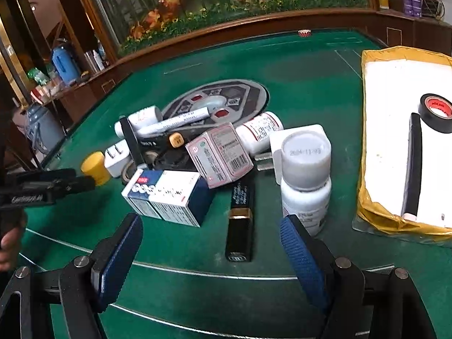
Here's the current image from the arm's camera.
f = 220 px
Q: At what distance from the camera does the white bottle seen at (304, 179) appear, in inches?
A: That's 4.4 inches.
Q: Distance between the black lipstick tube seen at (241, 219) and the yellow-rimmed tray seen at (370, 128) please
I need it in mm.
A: ~167 millimetres
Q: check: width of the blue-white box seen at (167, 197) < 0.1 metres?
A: yes
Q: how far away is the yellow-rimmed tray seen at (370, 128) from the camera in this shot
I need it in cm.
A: About 19.2 centimetres.
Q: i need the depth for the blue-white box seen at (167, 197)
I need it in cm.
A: About 18.3 centimetres.
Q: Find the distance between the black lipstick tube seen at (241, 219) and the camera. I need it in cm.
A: The depth is 17.0 centimetres.
